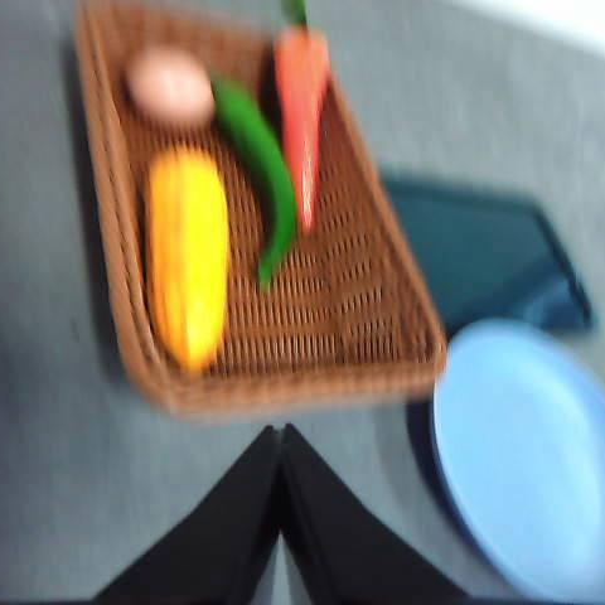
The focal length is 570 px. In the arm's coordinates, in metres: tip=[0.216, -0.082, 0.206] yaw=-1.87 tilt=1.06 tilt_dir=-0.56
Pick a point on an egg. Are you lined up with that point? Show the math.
Egg: at (172, 86)
Spot straight below the gripper: (113, 595)
Offset right in the picture ≈ -0.024 m (as if seen from straight overhead; perspective puts the point's pixel right of the landing spot)
Offset up in the picture ≈ 0.293 m
Picture right, in the arm's axes = (cos(yaw), sin(yaw)) = (cos(-1.87), sin(-1.87)) = (-0.295, -0.956)
Picture up, in the arm's axes = (-sin(yaw), cos(yaw)) = (0.956, -0.295)
Move = offset right * picture right + offset up * picture up = -0.024 * (-0.295, -0.956) + 0.293 * (0.956, -0.295) = (0.287, -0.063) m
Goal = tip + move = (0.216, -0.082) + (0.287, -0.063) = (0.503, -0.145) m
Length of the move = sqrt(0.287^2 + (-0.063)^2) = 0.294 m
Lined up (within 0.02 m)? 0.294 >= 0.02, so no
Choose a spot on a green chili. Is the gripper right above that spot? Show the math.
Green chili: at (260, 177)
Spot straight below the gripper: (113, 595)
Offset right in the picture ≈ 0.048 m
Offset up in the picture ≈ 0.259 m
Picture right, in the arm's axes = (cos(yaw), sin(yaw)) = (cos(-1.87), sin(-1.87)) = (-0.295, -0.956)
Picture up, in the arm's axes = (-sin(yaw), cos(yaw)) = (0.956, -0.295)
Move = offset right * picture right + offset up * picture up = 0.048 * (-0.295, -0.956) + 0.259 * (0.956, -0.295) = (0.233, -0.122) m
Goal = tip + move = (0.216, -0.082) + (0.233, -0.122) = (0.449, -0.204) m
Length of the move = sqrt(0.233^2 + (-0.122)^2) = 0.263 m
Lined up (within 0.02 m)? 0.263 >= 0.02, so no
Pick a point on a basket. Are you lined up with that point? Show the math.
Basket: at (359, 359)
Spot straight below the gripper: (113, 595)
Offset right in the picture ≈ 0.126 m
Offset up in the picture ≈ 0.139 m
Picture right, in the arm's axes = (cos(yaw), sin(yaw)) = (cos(-1.87), sin(-1.87)) = (-0.295, -0.956)
Picture up, in the arm's axes = (-sin(yaw), cos(yaw)) = (0.956, -0.295)
Move = offset right * picture right + offset up * picture up = 0.126 * (-0.295, -0.956) + 0.139 * (0.956, -0.295) = (0.096, -0.161) m
Goal = tip + move = (0.216, -0.082) + (0.096, -0.161) = (0.312, -0.243) m
Length of the move = sqrt(0.096^2 + (-0.161)^2) = 0.187 m
Lined up (within 0.02 m)? 0.187 >= 0.02, so no
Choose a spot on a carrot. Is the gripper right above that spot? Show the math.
Carrot: at (303, 106)
Spot straight below the gripper: (113, 595)
Offset right in the picture ≈ 0.067 m
Offset up in the picture ≈ 0.309 m
Picture right, in the arm's axes = (cos(yaw), sin(yaw)) = (cos(-1.87), sin(-1.87)) = (-0.295, -0.956)
Picture up, in the arm's axes = (-sin(yaw), cos(yaw)) = (0.956, -0.295)
Move = offset right * picture right + offset up * picture up = 0.067 * (-0.295, -0.956) + 0.309 * (0.956, -0.295) = (0.276, -0.155) m
Goal = tip + move = (0.216, -0.082) + (0.276, -0.155) = (0.492, -0.237) m
Length of the move = sqrt(0.276^2 + (-0.155)^2) = 0.317 m
Lined up (within 0.02 m)? 0.317 >= 0.02, so no
